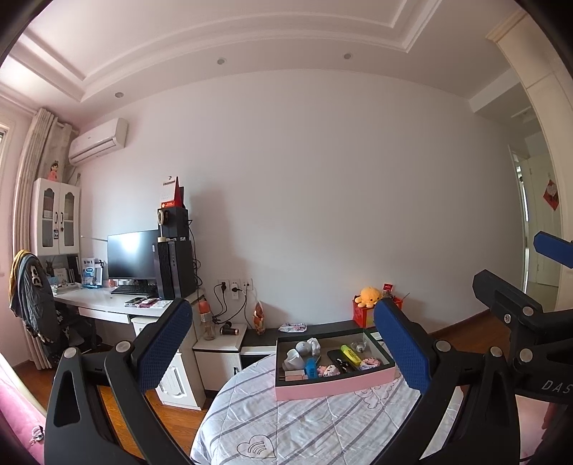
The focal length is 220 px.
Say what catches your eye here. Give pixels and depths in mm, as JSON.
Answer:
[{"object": "quilted bed", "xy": [304, 422], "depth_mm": 314}]

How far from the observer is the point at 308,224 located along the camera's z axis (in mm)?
1589

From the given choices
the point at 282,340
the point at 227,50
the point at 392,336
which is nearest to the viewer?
the point at 392,336

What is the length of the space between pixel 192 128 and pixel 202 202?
0.680 metres

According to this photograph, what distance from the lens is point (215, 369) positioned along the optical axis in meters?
1.168

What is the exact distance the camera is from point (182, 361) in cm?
101.0

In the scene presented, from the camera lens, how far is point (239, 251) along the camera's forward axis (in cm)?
157.7

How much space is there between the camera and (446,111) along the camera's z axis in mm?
1635

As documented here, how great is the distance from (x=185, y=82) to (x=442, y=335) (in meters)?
3.464

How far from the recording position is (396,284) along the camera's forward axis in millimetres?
1576

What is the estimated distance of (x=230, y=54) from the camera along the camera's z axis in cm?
134.2

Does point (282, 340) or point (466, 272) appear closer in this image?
point (282, 340)

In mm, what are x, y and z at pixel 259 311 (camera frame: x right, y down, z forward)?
(-151, 526, 1469)

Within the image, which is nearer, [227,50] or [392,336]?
[392,336]

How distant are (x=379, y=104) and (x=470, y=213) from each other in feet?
4.581

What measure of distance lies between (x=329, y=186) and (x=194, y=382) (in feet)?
5.436

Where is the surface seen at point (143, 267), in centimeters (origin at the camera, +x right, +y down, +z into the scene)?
(-102.5, 24.1, 140.2)

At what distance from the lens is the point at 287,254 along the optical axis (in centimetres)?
158.0
